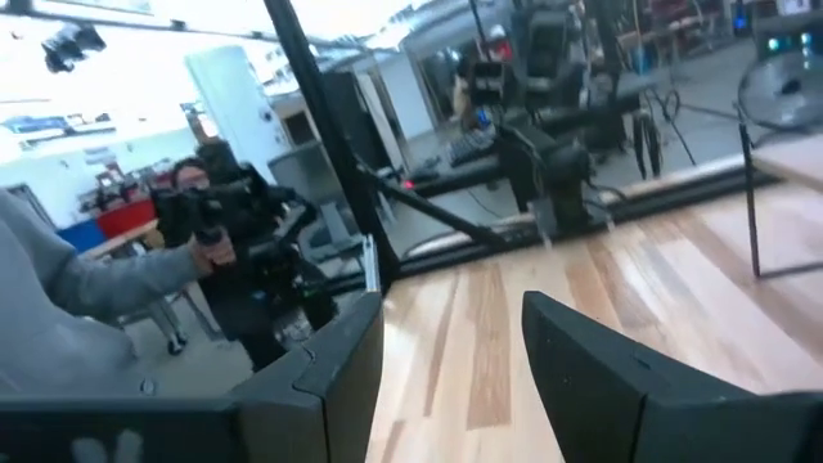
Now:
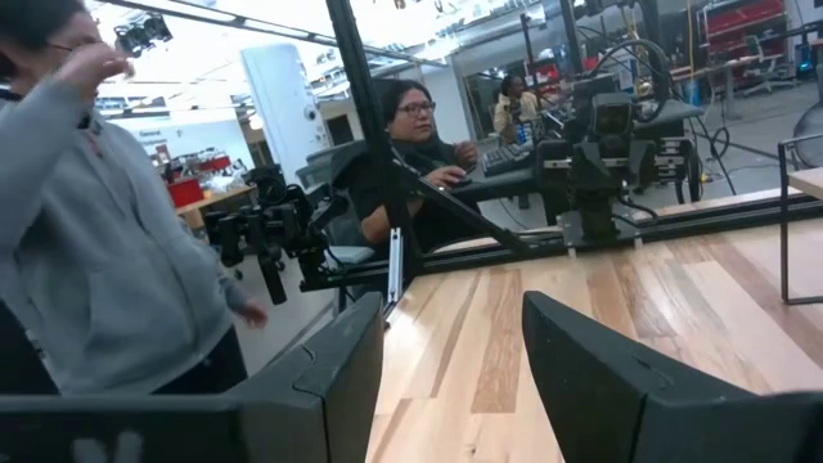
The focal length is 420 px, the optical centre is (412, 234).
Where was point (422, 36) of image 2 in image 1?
[372, 26]
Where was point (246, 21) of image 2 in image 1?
[185, 25]
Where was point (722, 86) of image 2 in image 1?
[667, 49]
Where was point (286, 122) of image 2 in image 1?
[241, 127]
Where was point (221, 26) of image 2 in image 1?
[160, 31]
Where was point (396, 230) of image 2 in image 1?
[368, 237]
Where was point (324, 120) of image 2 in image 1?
[282, 119]
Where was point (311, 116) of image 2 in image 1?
[267, 117]
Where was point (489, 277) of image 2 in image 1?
[468, 276]
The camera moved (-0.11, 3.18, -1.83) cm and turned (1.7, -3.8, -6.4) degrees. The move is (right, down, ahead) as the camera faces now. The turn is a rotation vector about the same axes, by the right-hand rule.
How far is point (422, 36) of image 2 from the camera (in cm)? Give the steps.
Same point in image 1: (372, 26)
Lens distortion: small
With the camera's turn undone = (372, 26) rotated by (-1.7, 3.8, 6.4) degrees = (423, 40)
Disparity in y = 40 - 36 = 4 px, too small to triangulate
Depth ≈ 457.3 cm
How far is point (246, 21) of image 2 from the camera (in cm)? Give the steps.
Same point in image 1: (185, 25)
Lens distortion: small
With the camera's turn undone = (185, 25) rotated by (-1.7, 3.8, 6.4) degrees = (245, 25)
Disparity in y = 25 - 21 = 4 px, too small to triangulate
Depth ≈ 401.7 cm
